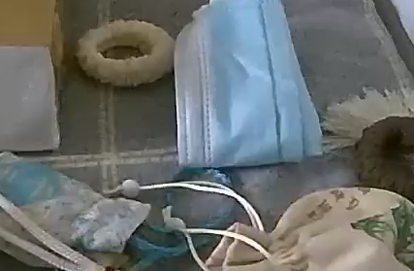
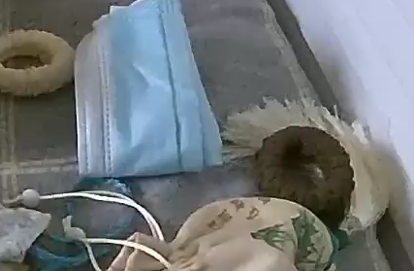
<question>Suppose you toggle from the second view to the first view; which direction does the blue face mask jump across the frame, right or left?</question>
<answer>right</answer>
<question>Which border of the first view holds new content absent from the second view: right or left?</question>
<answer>left</answer>
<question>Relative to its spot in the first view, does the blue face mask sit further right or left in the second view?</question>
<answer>left</answer>
